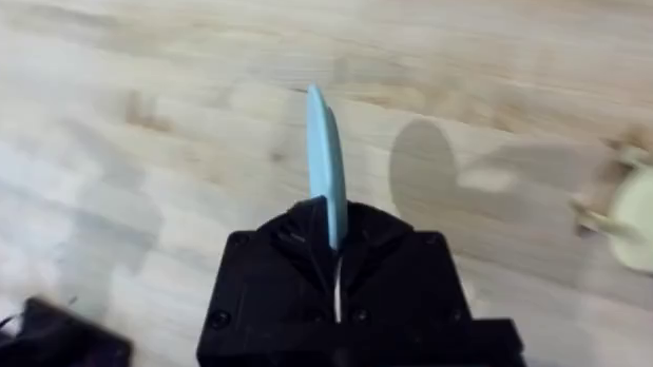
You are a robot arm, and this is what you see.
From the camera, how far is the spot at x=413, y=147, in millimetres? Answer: 417
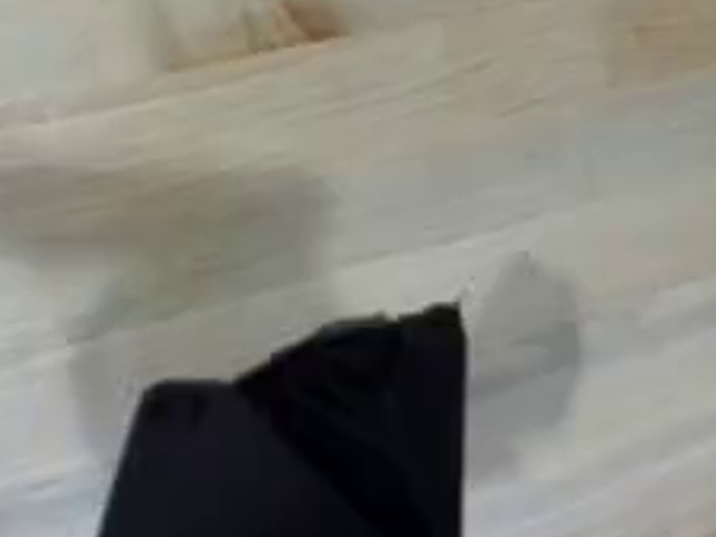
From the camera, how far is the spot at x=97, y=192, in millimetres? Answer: 448
